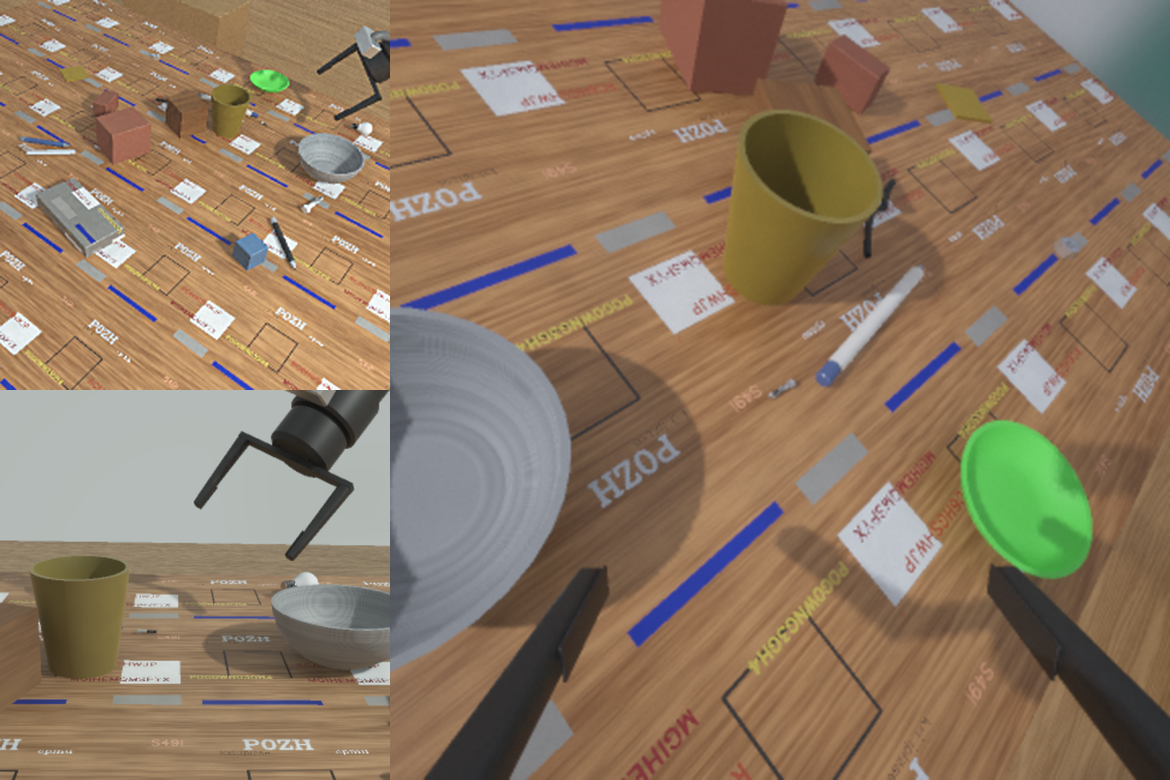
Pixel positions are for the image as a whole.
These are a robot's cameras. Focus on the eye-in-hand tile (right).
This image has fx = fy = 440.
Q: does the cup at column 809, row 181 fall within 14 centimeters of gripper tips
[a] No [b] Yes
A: a
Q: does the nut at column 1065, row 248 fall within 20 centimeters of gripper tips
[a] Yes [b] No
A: b
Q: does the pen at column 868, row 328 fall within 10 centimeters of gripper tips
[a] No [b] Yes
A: a
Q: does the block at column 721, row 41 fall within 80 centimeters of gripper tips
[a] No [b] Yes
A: b
